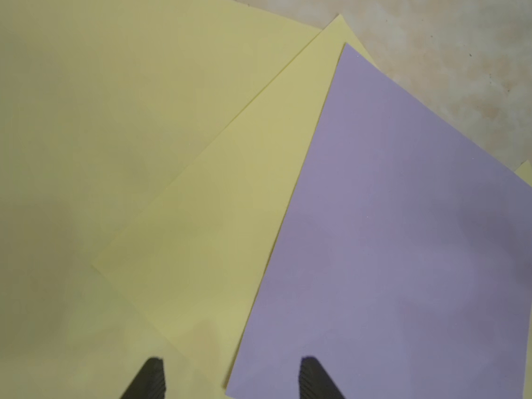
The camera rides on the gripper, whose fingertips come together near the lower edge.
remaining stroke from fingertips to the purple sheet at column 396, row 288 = 79 millimeters.
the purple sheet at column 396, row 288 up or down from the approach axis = Down.
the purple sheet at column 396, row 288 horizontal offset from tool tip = Right by 94 millimeters.
